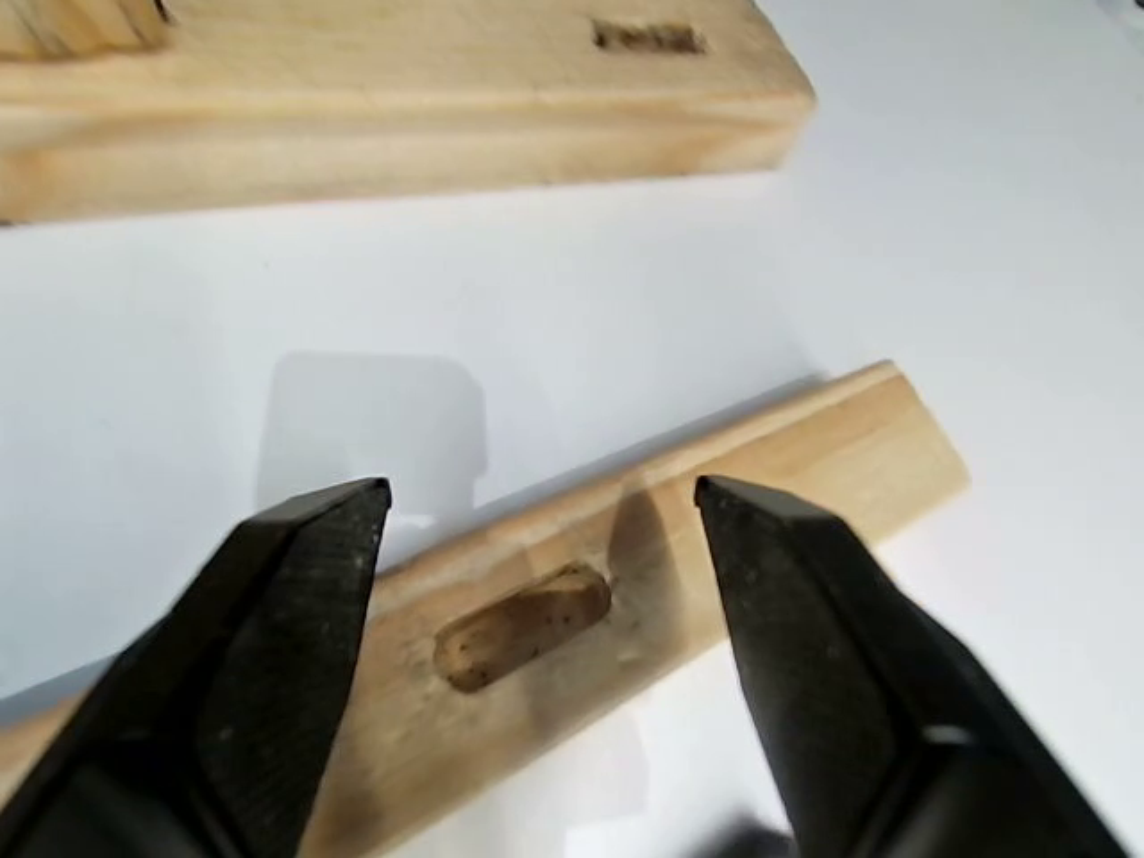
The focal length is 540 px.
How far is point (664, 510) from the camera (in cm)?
11.7
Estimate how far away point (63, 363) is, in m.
0.12
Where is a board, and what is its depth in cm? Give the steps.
Location: (597, 576)
Edge pixels: (538, 507), (648, 685)
Span in the image = sqrt((648 - 538)^2 + (685 - 507)^2) = 209 px
Actual span: about 4.1 cm
Depth = focal length * actual span / span in the image = 540 * 4.1 / 209 = 10.6 cm
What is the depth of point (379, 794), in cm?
8.8
